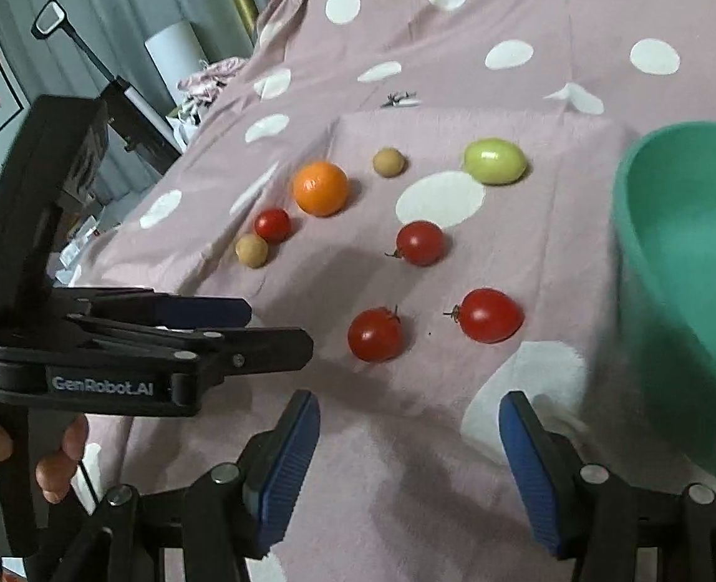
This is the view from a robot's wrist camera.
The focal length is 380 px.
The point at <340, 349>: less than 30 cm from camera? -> yes
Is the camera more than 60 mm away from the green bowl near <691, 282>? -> yes
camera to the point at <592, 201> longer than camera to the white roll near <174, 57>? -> no
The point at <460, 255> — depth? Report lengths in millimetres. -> Its depth is about 237 mm.
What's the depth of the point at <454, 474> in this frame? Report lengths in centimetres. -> About 12.4 cm.
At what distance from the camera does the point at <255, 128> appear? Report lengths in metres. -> About 0.520 m.
